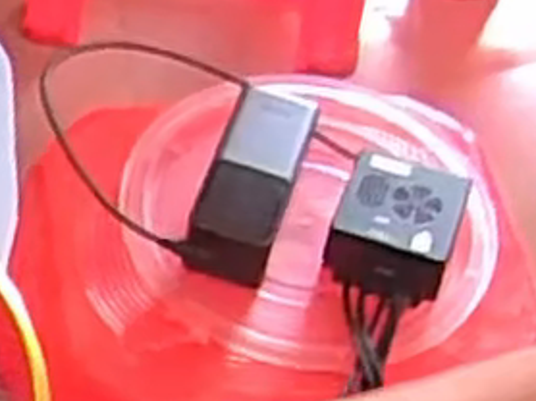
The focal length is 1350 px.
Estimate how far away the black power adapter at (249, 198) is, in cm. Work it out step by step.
Opposite edges: (280, 94), (214, 278)
Real size ≈ 12.4 cm
Size in pixels = sqrt((280 - 214)^2 + (278 - 94)^2) = 195 px
Distance from the camera = focal length * real size / size in pixels = 1350 * 12.4 / 195 = 85.8 cm
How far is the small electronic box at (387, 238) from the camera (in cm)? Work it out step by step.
Opposite edges: (417, 163), (375, 298)
Real size ≈ 8.8 cm
Size in pixels = sqrt((417 - 375)^2 + (298 - 163)^2) = 141 px
Distance from the camera = focal length * real size / size in pixels = 1350 * 8.8 / 141 = 84.3 cm
